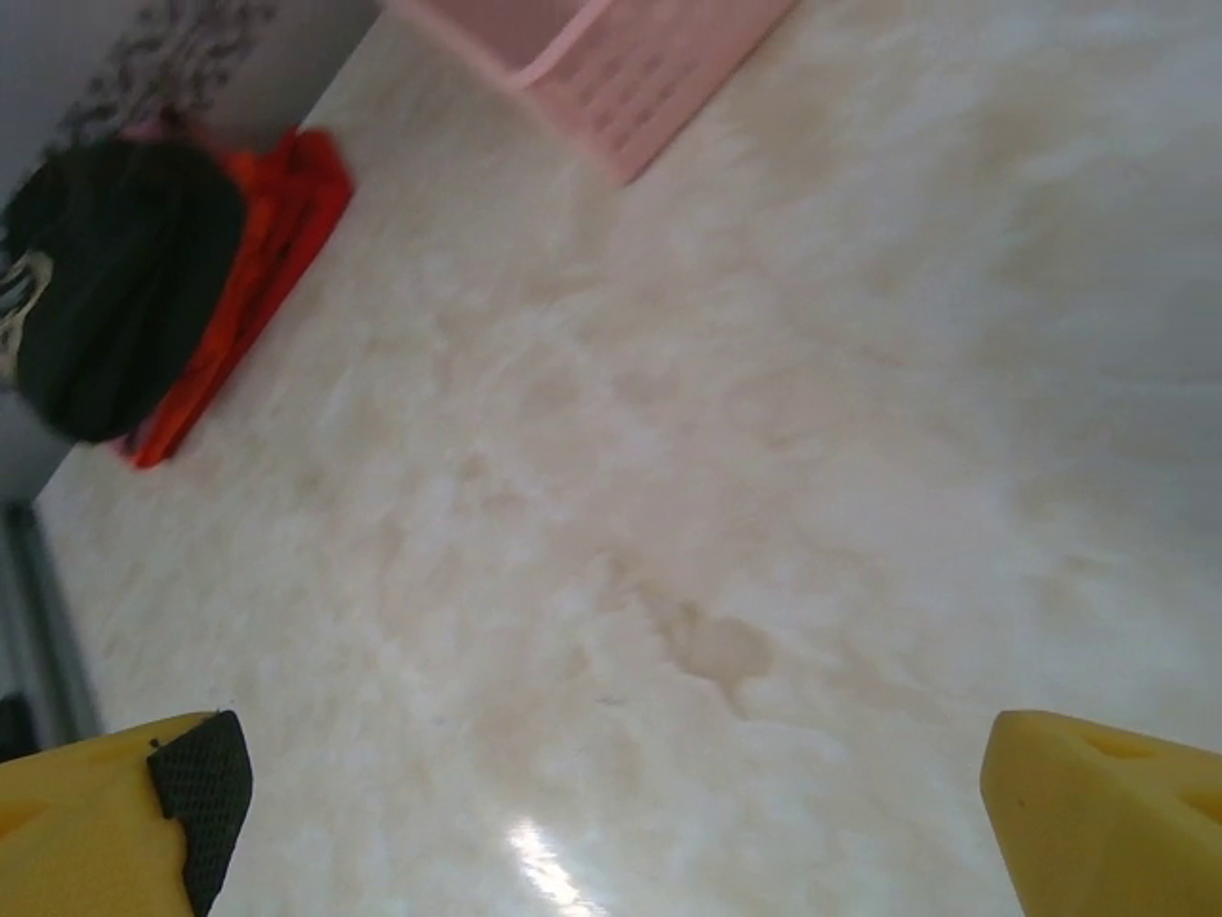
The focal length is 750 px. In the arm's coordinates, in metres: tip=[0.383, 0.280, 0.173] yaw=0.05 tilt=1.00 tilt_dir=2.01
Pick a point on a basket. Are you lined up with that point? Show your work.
Basket: pixel (617, 71)
Going straight down, the gripper lands at: (891, 788)
Error right in the picture ~ -0.051 m
Error up in the picture ~ 0.269 m
Picture right, in the arm's axes = (cos(yaw), sin(yaw)) = (cos(0.05), sin(0.05)) = (0.999, 0.050)
Picture up, in the arm's axes = (-sin(yaw), cos(yaw)) = (-0.050, 0.999)
Move = error right * picture right + error up * picture up = -0.051 * (0.999, 0.050) + 0.269 * (-0.050, 0.999) = (-0.064, 0.266) m
Goal = tip + move = (0.383, 0.280) + (-0.064, 0.266) = (0.319, 0.546) m
Length of the move = sqrt((-0.064)**2 + 0.266**2) = 0.274 m
Lined up (within 0.02 m)? 0.274 >= 0.02, so no
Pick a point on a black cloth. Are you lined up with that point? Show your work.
Black cloth: pixel (128, 228)
Going straight down, the gripper lands at: (891, 788)
Error right in the picture ~ -0.336 m
Error up in the picture ~ 0.288 m
Picture right, in the arm's axes = (cos(yaw), sin(yaw)) = (cos(0.05), sin(0.05)) = (0.999, 0.050)
Picture up, in the arm's axes = (-sin(yaw), cos(yaw)) = (-0.050, 0.999)
Move = error right * picture right + error up * picture up = -0.336 * (0.999, 0.050) + 0.288 * (-0.050, 0.999) = (-0.350, 0.271) m
Goal = tip + move = (0.383, 0.280) + (-0.350, 0.271) = (0.033, 0.551) m
Length of the move = sqrt((-0.350)**2 + 0.271**2) = 0.443 m
Lined up (within 0.02 m)? 0.443 >= 0.02, so no
